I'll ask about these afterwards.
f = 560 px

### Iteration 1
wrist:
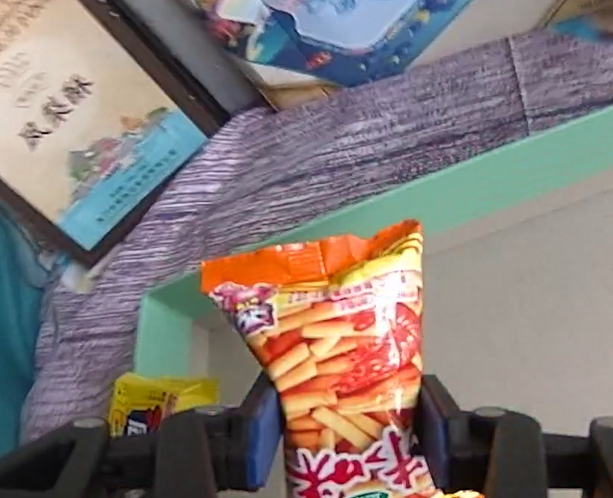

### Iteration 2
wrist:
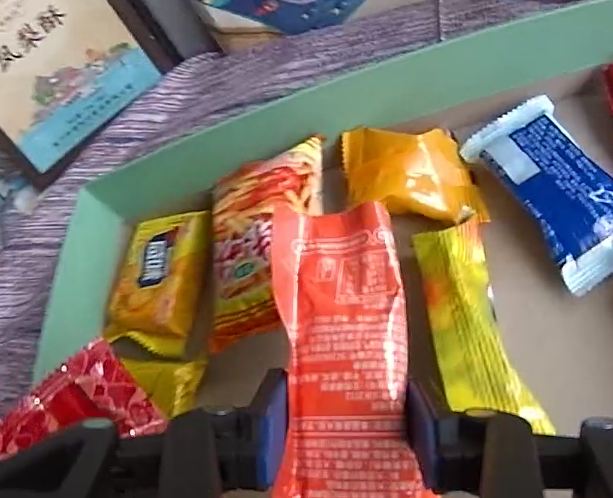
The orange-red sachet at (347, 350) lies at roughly 14 cm from the camera.
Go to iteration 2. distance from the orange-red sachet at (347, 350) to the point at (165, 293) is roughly 17 cm
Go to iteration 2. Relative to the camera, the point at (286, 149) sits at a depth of 29 cm.
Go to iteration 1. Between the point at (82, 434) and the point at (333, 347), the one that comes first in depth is the point at (82, 434).
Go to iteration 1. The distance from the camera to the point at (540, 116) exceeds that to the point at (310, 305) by 14 cm.
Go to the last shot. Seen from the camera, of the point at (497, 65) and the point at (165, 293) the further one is the point at (165, 293).
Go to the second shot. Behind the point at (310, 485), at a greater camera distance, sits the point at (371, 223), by 3 cm.
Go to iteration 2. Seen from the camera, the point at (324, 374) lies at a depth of 14 cm.
